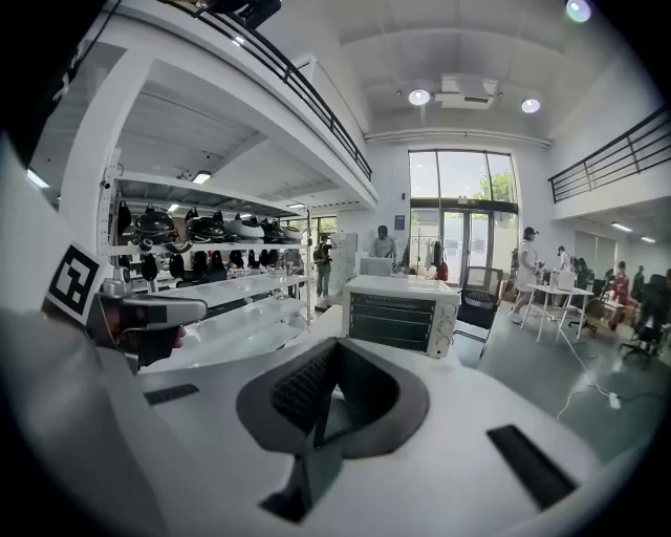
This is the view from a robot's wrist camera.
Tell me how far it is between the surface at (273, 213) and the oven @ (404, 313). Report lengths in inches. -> 78.8 in
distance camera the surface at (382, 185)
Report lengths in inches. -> 192.1 in
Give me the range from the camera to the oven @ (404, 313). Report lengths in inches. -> 22.3 in
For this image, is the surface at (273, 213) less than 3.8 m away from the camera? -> Yep
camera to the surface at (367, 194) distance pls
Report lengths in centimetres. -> 409.1 cm
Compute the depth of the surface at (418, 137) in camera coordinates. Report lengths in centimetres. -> 398.9 cm
